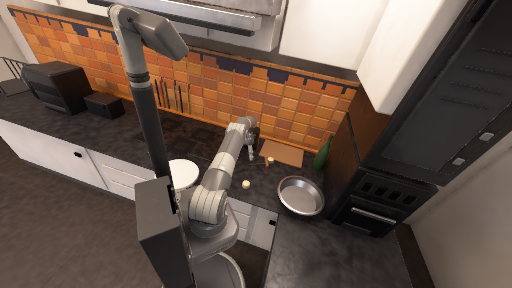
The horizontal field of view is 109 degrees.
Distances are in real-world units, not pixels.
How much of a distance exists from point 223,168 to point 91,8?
1.858 metres

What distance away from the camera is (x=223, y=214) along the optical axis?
653 mm

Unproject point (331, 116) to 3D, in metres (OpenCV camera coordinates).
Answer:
(0.596, -0.217, 1.466)

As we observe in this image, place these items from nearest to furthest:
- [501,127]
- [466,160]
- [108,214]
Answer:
[501,127]
[466,160]
[108,214]

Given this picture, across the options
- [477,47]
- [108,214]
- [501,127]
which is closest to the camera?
[477,47]

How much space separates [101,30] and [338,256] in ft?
8.047

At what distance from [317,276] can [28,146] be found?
2.817m

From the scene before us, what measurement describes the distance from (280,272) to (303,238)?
0.748ft

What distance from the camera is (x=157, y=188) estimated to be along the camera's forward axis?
0.579 metres

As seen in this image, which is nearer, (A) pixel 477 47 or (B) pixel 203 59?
(A) pixel 477 47

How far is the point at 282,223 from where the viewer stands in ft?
3.616

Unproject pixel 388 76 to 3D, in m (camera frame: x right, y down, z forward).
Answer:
(0.507, -0.258, 0.711)

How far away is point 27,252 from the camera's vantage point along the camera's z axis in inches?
61.25

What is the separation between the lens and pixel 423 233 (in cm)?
206.8

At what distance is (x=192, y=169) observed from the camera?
1304mm

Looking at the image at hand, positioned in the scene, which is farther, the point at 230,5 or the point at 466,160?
the point at 230,5

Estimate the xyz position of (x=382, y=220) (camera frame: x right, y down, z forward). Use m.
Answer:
(0.656, 0.397, 0.962)

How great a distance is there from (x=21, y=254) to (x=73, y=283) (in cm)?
56.1

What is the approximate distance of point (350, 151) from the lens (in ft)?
3.427

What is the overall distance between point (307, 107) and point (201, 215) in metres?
1.168

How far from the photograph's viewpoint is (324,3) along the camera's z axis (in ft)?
3.529

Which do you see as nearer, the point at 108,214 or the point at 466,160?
the point at 466,160

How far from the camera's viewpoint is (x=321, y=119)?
4.917 ft
